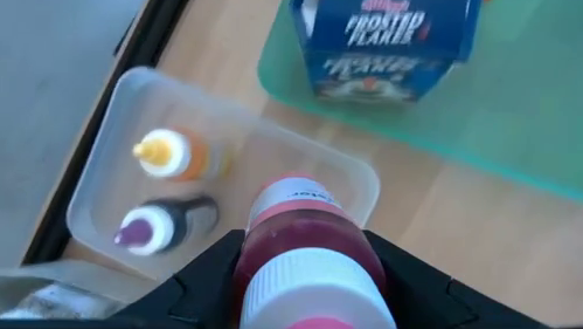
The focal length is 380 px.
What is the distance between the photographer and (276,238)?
0.075 m

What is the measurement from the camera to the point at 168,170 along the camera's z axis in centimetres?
21.0

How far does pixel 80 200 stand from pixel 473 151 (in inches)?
11.16

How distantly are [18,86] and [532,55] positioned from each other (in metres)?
1.481

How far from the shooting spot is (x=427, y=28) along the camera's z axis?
0.549 ft

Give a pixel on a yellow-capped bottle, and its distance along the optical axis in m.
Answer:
[169,152], 0.207 m

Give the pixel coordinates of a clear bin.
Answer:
[335, 177]

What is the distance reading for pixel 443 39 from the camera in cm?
16.9

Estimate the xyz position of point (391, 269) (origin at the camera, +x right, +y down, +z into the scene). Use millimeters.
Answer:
(21, 22, 81)

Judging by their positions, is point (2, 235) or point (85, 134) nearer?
point (85, 134)

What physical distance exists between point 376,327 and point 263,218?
3.7cm

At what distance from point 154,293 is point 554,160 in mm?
302

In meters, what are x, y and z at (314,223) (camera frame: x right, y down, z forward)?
(0.005, 0.012, 0.077)

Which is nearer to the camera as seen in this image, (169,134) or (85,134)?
(169,134)

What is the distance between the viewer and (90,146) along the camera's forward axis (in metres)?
0.301

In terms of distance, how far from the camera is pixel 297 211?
8.4 cm

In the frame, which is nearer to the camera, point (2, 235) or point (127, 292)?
point (127, 292)

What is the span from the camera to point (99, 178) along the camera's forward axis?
0.857ft

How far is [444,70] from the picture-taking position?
0.668 ft
